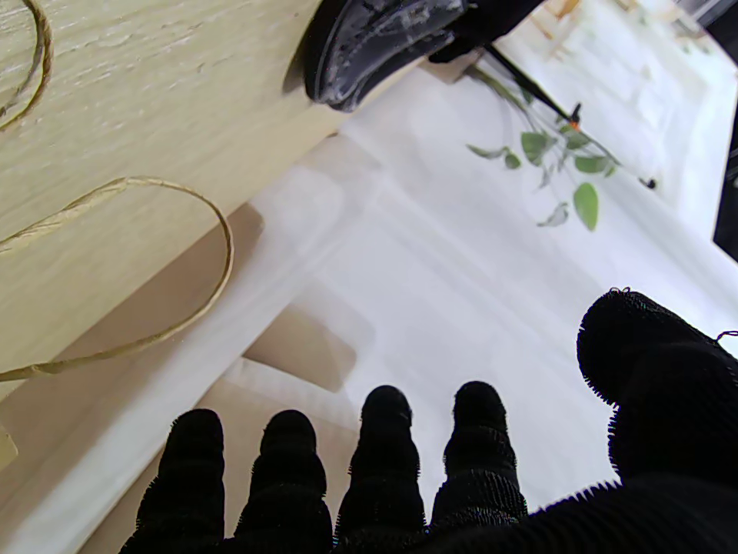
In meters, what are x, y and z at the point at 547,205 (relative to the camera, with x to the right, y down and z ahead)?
(0.379, -0.150, 0.876)

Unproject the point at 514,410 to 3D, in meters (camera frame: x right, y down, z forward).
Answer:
(0.223, 0.204, 0.631)

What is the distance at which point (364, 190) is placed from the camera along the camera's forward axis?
0.725 m

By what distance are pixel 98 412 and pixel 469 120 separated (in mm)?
841

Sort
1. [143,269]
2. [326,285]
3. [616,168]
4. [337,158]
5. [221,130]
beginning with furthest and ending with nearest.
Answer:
[616,168], [337,158], [326,285], [143,269], [221,130]

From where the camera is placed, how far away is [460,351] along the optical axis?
0.642 m

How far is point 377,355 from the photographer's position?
592 millimetres

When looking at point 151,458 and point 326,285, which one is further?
point 326,285

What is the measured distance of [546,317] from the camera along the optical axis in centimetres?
73.6

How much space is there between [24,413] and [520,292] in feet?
2.292

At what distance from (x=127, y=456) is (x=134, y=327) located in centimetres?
14.4

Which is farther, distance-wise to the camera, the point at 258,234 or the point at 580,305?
the point at 580,305

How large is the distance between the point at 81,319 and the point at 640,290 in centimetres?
96.8

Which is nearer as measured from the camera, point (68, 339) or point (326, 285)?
point (68, 339)

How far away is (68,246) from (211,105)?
0.512 ft

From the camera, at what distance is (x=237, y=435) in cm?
49.1

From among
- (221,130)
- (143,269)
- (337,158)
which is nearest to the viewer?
(221,130)

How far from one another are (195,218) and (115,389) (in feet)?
0.691

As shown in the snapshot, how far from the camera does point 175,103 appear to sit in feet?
1.000

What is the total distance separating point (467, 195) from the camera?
80.6 centimetres

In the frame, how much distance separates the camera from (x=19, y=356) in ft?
1.307

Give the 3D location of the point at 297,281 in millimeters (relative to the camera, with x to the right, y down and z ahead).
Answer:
(-100, 6, 603)

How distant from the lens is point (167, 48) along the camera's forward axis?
25.7cm
